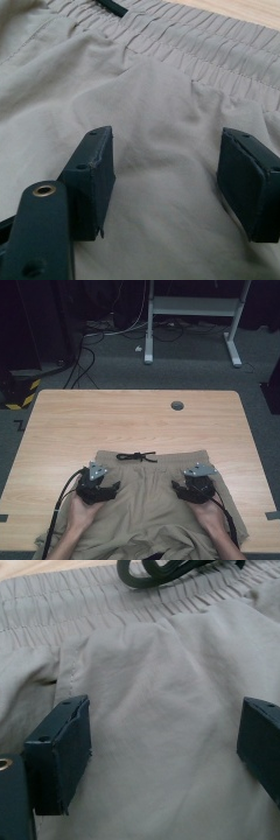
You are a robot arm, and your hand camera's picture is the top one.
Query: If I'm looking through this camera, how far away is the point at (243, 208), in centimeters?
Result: 7.8 cm
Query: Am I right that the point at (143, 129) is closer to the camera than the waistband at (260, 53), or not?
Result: yes
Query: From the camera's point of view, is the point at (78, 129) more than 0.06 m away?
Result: yes
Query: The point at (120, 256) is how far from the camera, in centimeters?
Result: 8.6 cm
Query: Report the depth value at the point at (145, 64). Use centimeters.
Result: 15.0 cm
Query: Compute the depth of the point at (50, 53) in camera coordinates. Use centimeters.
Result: 16.0 cm
